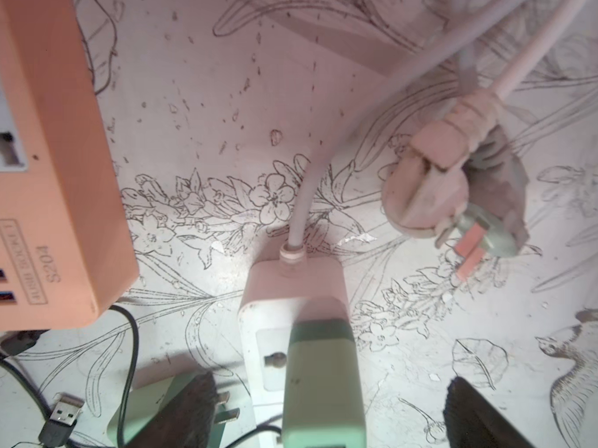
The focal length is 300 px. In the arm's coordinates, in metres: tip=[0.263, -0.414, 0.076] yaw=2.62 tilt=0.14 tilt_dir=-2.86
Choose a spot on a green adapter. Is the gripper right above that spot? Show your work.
Green adapter: at (325, 406)
Where the gripper would land: (332, 392)
Error right in the picture ≈ -0.002 m
Error up in the picture ≈ -0.002 m
Picture right, in the arm's axes = (cos(yaw), sin(yaw)) = (cos(2.62), sin(2.62)) = (-0.867, 0.498)
Picture up, in the arm's axes = (-sin(yaw), cos(yaw)) = (-0.498, -0.867)
Move = error right × picture right + error up × picture up = -0.002 × (-0.867, 0.498) + (-0.002) × (-0.498, -0.867) = (0.003, 0.001) m
Goal = tip + move = (0.263, -0.414) + (0.003, 0.001) = (0.266, -0.413) m
Length of the move = √(0.003² + 0.001²) = 0.003 m
Lined up (within 0.02 m)? 0.003 < 0.02, so yes
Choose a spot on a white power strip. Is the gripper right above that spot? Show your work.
White power strip: at (252, 317)
Where the gripper would land: (332, 392)
Error right in the picture ≈ -0.030 m
Error up in the picture ≈ 0.004 m
Picture right, in the arm's axes = (cos(yaw), sin(yaw)) = (cos(2.62), sin(2.62)) = (-0.867, 0.498)
Picture up, in the arm's axes = (-sin(yaw), cos(yaw)) = (-0.498, -0.867)
Move = error right × picture right + error up × picture up = -0.030 × (-0.867, 0.498) + 0.004 × (-0.498, -0.867) = (0.024, -0.018) m
Goal = tip + move = (0.263, -0.414) + (0.024, -0.018) = (0.287, -0.432) m
Length of the move = √(0.024² + (-0.018)²) = 0.030 m
Lined up (within 0.02 m)? 0.030 ≥ 0.02, so no
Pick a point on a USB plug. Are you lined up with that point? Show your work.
USB plug: at (61, 417)
Where the gripper would land: (332, 392)
Error right in the picture ≈ -0.151 m
Error up in the picture ≈ -0.078 m
Picture right, in the arm's axes = (cos(yaw), sin(yaw)) = (cos(2.62), sin(2.62)) = (-0.867, 0.498)
Picture up, in the arm's axes = (-sin(yaw), cos(yaw)) = (-0.498, -0.867)
Move = error right × picture right + error up × picture up = -0.151 × (-0.867, 0.498) + (-0.078) × (-0.498, -0.867) = (0.170, -0.008) m
Goal = tip + move = (0.263, -0.414) + (0.170, -0.008) = (0.433, -0.422) m
Length of the move = √(0.170² + (-0.008)²) = 0.170 m
Lined up (within 0.02 m)? 0.170 ≥ 0.02, so no
